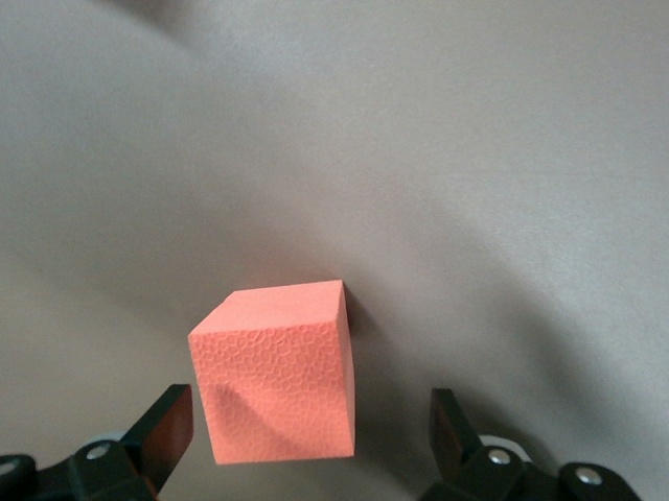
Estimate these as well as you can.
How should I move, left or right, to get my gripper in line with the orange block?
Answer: left
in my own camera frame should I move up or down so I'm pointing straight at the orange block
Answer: up
